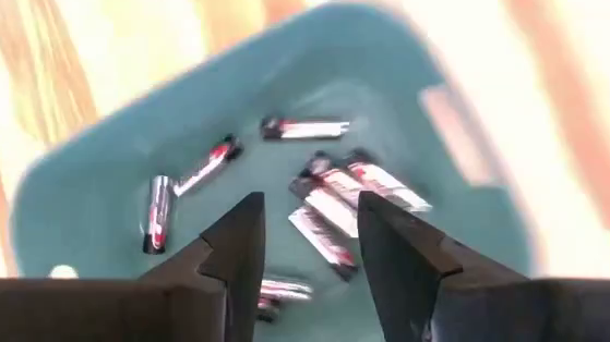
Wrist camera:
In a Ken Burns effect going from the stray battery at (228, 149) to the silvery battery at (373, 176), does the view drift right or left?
right
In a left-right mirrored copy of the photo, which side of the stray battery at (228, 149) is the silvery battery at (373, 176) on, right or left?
left
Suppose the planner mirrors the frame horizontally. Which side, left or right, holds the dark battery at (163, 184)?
right
